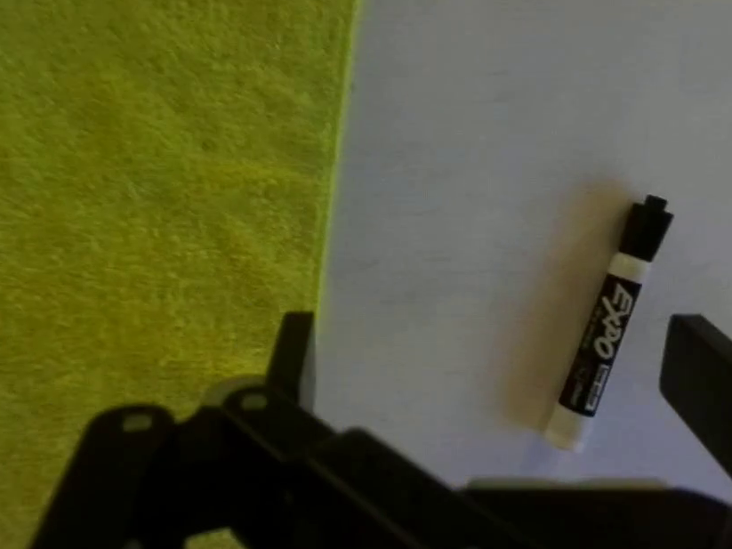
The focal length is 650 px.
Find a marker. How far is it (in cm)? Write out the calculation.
Pixel: (647, 220)
Opposite edges: (558, 447), (657, 197)
Span in the image = sqrt((657 - 558)**2 + (447 - 197)**2) = 269 px
Actual span ~ 12.4 cm
Distance = focal length * actual span / span in the image = 650 * 12.4 / 269 = 30.0 cm
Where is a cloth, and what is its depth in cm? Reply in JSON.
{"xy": [70, 75], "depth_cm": 22.6}
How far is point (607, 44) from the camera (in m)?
0.28
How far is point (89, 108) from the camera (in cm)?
22.9
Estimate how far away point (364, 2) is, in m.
0.25
